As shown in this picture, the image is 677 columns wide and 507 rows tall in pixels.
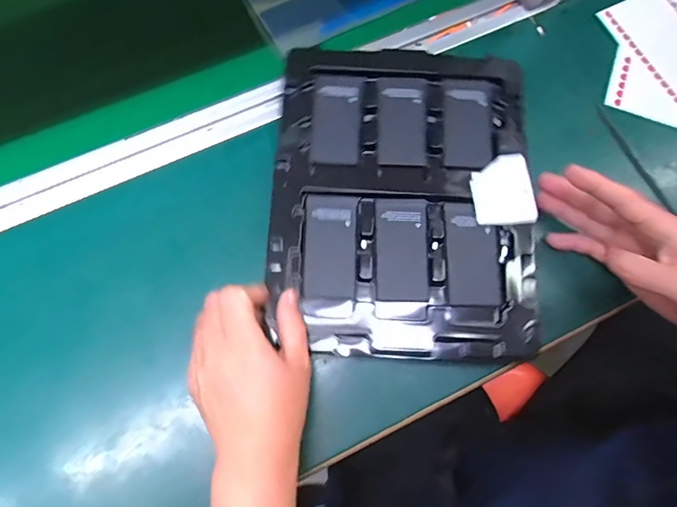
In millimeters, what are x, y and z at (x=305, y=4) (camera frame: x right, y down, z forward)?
(-34, -258, 456)

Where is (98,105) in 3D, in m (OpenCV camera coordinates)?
(-0.273, -0.168, 0.499)

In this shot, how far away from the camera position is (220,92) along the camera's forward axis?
19.16 inches

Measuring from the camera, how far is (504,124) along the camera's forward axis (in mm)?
395

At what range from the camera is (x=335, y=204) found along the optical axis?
371mm

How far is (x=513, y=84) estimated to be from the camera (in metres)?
0.399

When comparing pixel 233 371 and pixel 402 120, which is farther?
pixel 402 120

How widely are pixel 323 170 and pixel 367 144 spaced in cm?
4.5

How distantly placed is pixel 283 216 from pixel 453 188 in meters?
0.148

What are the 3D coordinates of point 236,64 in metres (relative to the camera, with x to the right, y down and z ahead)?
(-0.108, -0.200, 0.464)

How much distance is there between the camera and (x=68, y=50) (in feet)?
1.527

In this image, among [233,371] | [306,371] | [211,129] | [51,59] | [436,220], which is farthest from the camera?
[51,59]

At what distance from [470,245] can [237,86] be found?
0.997 feet

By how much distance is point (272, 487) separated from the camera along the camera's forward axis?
0.280 meters

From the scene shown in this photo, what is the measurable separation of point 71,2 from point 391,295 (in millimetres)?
432

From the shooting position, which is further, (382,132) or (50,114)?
(50,114)

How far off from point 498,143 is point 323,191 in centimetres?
15.9

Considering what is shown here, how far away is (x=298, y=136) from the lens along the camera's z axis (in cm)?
38.6

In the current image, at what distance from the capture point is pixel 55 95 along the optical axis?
19.09 inches

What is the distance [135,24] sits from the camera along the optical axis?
0.455 m

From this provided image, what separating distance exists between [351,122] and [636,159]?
11.15 inches

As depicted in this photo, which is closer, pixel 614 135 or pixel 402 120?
pixel 402 120

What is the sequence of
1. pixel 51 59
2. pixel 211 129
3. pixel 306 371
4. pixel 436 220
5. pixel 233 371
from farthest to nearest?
pixel 51 59 > pixel 211 129 > pixel 436 220 > pixel 306 371 > pixel 233 371
